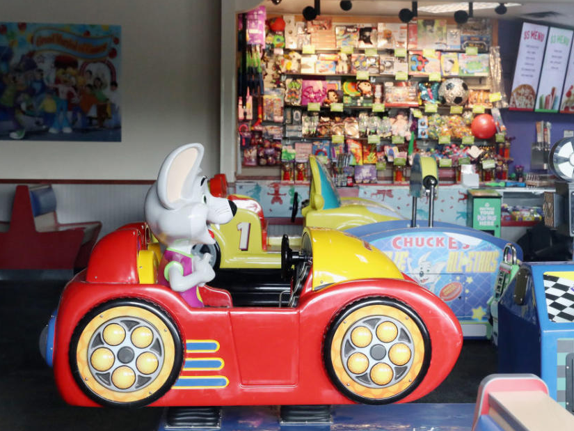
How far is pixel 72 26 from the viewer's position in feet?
21.3

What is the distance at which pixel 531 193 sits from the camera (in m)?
6.73

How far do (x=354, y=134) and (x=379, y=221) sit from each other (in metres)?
2.60

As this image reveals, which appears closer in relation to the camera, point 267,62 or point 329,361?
point 329,361

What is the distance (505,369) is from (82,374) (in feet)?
5.04

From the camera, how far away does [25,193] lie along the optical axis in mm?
6095

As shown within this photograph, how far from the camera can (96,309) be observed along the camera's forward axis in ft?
6.77

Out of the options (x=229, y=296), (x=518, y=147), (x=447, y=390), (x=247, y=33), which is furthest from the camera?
(x=518, y=147)

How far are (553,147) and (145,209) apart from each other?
1394 mm

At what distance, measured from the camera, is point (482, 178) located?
7083mm

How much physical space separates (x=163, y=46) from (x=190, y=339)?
5.02 m

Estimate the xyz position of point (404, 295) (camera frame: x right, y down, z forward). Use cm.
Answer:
(37, 25, 209)

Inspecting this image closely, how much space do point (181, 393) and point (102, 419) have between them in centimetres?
107

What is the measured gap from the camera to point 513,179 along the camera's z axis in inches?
283

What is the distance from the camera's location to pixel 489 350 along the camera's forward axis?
3.88m

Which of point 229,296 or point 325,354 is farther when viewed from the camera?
point 229,296

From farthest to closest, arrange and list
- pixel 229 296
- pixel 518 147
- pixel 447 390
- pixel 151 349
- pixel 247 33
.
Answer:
pixel 518 147
pixel 247 33
pixel 447 390
pixel 229 296
pixel 151 349

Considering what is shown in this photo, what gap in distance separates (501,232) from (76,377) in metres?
5.42

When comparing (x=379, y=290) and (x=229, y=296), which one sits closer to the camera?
(x=379, y=290)

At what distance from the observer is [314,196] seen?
4.55 meters

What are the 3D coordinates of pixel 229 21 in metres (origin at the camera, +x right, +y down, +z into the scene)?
(-0.53, -1.79, 6.17)

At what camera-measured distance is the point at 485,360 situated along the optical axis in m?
3.71

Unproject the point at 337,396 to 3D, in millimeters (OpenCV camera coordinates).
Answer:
(160, 578, 2128)
